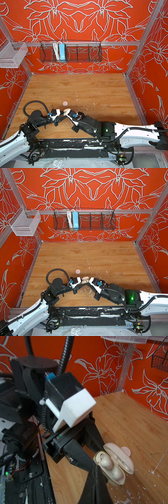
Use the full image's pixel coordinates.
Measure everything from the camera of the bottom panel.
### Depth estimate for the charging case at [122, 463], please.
That's 5.2in.

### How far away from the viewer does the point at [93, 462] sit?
5.7in.

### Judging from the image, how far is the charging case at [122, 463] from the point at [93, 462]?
My estimate is 1.7in.

